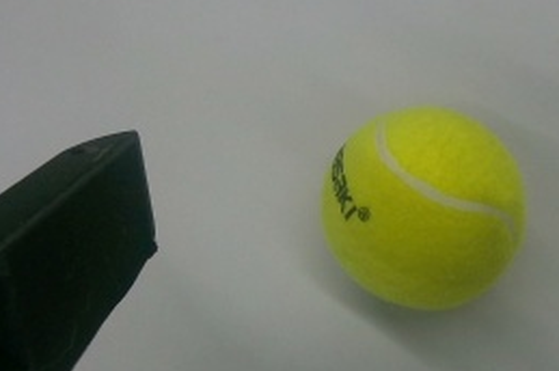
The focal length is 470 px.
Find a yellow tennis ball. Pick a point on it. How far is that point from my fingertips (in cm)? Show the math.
Where the fingertips would meet: pixel (385, 182), depth ≈ 11.2 cm
Yellow tennis ball: pixel (424, 195), depth ≈ 12.7 cm
Ahead = object depth - fingertip depth = 12.7 - 11.2 = 1.5 cm
Right of the fingertips ≈ 1.1 cm
Down from the fingertips ≈ 0.4 cm
Straight-line distance = sqrt(ahead^2 + right^2 + down^2) = sqrt(1.5^2 + 1.1^2 + 0.4^2) = 1.9 cm
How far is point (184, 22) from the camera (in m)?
0.26
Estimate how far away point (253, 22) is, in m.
0.25
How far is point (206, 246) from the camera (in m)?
0.20
